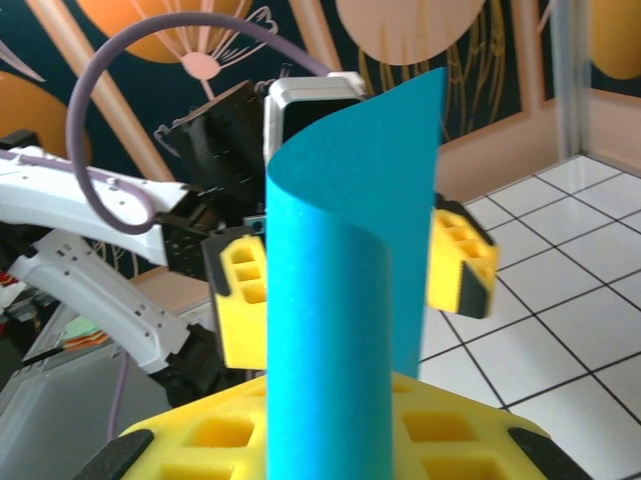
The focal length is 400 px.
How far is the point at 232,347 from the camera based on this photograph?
6.34 inches

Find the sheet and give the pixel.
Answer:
(331, 300)

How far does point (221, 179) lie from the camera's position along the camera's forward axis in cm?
28.0

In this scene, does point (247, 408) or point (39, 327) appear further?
point (39, 327)

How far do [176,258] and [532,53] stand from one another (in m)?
0.73

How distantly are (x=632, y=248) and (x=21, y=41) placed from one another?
0.93 meters

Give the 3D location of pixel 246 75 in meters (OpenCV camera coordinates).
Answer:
(-0.117, -0.269, 0.628)

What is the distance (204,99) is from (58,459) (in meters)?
0.61

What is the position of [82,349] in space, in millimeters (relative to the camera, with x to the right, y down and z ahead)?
(-502, 223, 829)

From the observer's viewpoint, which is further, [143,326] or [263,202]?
[143,326]

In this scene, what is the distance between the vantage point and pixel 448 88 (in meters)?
0.72

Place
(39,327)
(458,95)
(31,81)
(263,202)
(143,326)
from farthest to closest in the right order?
1. (39,327)
2. (458,95)
3. (31,81)
4. (143,326)
5. (263,202)

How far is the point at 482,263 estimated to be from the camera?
0.18 meters

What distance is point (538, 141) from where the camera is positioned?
2.612 ft

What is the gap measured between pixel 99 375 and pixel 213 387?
0.37 m

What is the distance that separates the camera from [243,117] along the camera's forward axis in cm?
25.7

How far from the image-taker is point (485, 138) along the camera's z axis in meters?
0.77

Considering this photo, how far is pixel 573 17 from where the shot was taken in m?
0.67
